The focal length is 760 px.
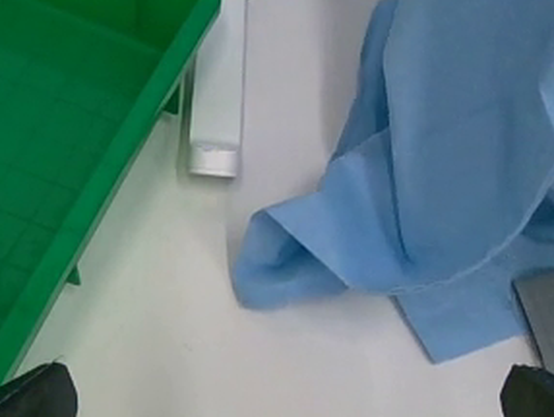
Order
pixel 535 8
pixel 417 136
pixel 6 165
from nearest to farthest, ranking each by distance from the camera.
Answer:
pixel 535 8
pixel 417 136
pixel 6 165

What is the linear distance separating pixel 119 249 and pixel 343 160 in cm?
12.9

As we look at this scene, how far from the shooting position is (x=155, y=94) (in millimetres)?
394

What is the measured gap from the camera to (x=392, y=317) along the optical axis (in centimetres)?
41.4

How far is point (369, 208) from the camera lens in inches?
15.82

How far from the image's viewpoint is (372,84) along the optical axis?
468 mm

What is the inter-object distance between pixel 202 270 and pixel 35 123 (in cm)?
13.1

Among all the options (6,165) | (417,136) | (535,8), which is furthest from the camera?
(6,165)

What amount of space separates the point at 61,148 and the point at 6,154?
0.029m

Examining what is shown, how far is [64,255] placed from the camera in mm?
335

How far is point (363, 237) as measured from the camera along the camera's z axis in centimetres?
39.8

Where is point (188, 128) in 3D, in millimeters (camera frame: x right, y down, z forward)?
(-50, -44, 440)

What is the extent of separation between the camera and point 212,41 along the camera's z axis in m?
0.478

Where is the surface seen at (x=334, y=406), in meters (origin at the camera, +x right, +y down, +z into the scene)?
(0.029, 0.102, 0.380)

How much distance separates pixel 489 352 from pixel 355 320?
0.078m

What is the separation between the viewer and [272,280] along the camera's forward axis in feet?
1.308

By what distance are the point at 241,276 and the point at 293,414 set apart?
0.258 ft

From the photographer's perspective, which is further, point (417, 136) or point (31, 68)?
point (31, 68)

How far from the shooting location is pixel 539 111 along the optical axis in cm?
30.5

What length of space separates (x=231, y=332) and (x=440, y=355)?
4.51 inches

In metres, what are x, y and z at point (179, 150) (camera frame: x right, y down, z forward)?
(-0.057, -0.033, 0.451)

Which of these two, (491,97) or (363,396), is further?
(363,396)

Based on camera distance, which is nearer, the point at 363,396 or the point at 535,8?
the point at 535,8
